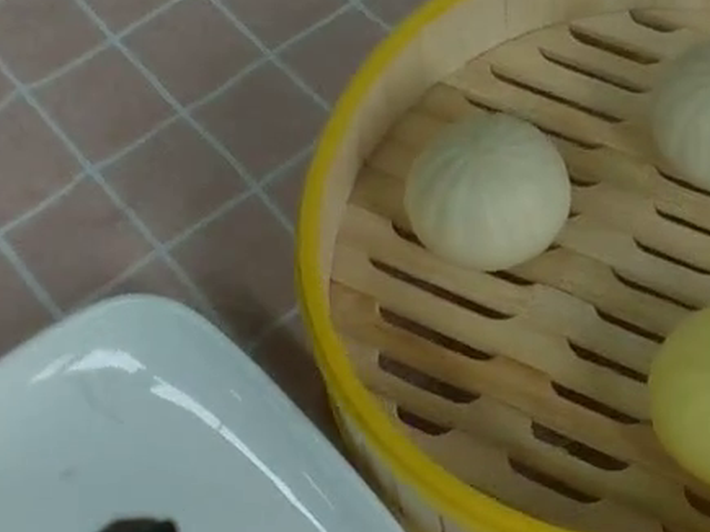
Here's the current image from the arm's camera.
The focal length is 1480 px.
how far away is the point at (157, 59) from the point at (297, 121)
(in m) Around 0.07 m.
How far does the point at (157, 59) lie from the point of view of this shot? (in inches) Around 23 in.
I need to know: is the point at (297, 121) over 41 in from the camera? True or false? False.
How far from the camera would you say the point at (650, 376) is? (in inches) Around 17 in.
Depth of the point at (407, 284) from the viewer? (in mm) Around 472 mm.
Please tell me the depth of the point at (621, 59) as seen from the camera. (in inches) Around 20 in.
